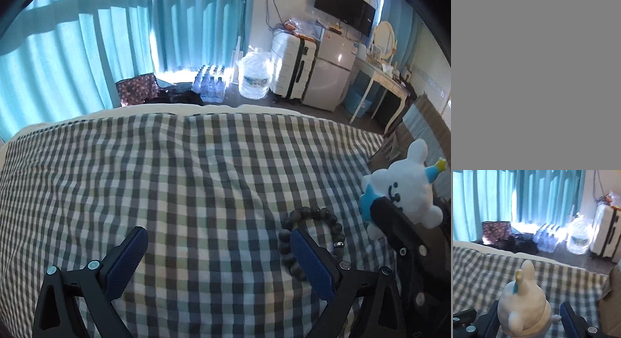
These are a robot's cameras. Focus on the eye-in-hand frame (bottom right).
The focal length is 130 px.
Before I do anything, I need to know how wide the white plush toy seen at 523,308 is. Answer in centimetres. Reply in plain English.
Width-wise, the white plush toy seen at 523,308 comes in at 3.9 cm.
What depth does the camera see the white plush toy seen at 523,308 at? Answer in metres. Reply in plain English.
The range from the camera to the white plush toy seen at 523,308 is 0.087 m.
